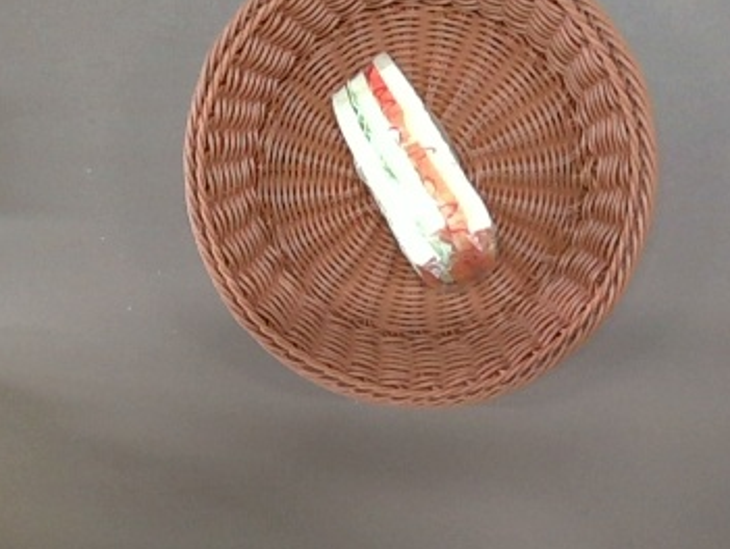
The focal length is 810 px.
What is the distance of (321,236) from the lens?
0.56 meters

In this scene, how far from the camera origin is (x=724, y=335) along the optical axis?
55.5 cm

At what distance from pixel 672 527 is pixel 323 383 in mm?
291

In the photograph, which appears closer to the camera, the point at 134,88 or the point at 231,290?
the point at 231,290

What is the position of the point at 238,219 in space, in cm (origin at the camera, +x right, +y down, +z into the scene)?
(-8.3, -3.5, 54.8)

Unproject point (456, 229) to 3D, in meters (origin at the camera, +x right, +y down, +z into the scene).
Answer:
(0.050, -0.023, 0.440)

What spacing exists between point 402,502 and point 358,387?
0.12 meters

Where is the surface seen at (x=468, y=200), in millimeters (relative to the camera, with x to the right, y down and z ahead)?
(58, -39, 446)

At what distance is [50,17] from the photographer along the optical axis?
576mm

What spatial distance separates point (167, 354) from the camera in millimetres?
605

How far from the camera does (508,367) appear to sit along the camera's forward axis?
20.80 inches

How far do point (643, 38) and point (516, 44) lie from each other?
0.277 ft

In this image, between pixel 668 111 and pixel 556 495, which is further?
pixel 556 495

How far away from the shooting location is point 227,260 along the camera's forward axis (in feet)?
1.76

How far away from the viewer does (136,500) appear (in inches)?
24.68

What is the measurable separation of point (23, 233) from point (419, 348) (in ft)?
0.97

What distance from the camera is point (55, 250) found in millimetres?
602

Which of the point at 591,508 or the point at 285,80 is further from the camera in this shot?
the point at 591,508

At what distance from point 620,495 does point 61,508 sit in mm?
436

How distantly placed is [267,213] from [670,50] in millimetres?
287

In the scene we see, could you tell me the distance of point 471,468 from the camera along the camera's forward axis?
592 millimetres
